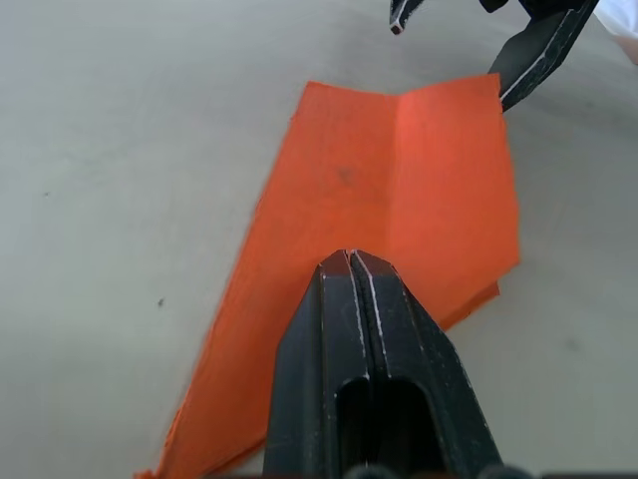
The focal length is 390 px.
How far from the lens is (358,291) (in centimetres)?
7.1

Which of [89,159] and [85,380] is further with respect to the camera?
[89,159]

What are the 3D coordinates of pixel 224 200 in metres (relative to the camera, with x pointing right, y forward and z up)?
(-0.028, 0.115, 0.011)

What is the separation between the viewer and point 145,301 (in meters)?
0.094

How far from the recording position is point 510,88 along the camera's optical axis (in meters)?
0.137

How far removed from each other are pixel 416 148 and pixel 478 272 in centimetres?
5.2

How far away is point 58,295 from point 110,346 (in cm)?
1.9

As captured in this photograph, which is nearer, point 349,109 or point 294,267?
point 294,267

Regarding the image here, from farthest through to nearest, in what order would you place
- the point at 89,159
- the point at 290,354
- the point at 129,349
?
the point at 89,159
the point at 129,349
the point at 290,354

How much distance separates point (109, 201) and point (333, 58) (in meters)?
0.117

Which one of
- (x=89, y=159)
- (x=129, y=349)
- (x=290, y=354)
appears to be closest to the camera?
(x=290, y=354)

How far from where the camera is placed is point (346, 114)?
0.490 feet

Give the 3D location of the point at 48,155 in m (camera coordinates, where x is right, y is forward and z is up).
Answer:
(-0.082, 0.117, 0.025)

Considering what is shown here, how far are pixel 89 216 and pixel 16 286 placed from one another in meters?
0.025

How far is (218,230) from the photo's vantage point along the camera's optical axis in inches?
4.27

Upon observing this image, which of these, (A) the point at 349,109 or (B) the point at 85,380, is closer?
(B) the point at 85,380

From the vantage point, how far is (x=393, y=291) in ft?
0.233

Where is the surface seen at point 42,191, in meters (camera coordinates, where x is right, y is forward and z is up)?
(-0.078, 0.109, 0.013)

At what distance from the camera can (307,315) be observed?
0.221ft

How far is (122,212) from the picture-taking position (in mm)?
109

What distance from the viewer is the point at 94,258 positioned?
9.9 cm

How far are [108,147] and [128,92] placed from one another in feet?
0.099

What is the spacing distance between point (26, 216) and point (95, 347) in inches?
1.78
